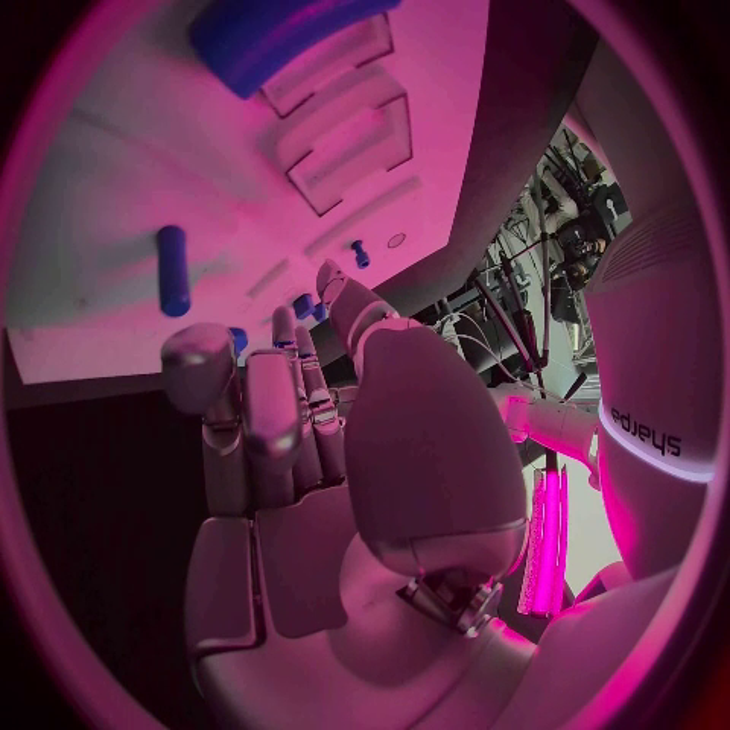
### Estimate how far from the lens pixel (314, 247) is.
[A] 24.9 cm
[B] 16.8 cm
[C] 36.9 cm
[B] 16.8 cm

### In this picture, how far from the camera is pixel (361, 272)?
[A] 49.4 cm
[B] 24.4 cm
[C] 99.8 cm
[B] 24.4 cm

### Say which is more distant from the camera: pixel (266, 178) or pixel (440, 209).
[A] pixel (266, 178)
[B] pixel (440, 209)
[B] pixel (440, 209)

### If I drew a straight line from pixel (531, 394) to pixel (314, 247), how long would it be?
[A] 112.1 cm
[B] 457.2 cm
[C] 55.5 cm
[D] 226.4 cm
[C] 55.5 cm

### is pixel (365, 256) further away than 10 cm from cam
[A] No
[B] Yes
[B] Yes

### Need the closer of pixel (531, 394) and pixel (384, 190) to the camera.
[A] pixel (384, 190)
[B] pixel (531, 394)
[A] pixel (384, 190)

